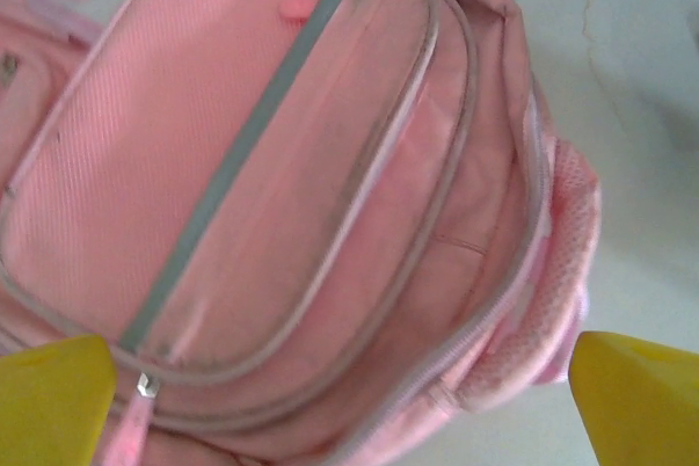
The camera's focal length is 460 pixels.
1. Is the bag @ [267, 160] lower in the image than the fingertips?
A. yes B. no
B
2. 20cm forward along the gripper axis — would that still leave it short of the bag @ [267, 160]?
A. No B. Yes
A
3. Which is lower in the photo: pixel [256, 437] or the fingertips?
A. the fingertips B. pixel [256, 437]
B
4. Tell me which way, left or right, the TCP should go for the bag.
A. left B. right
A
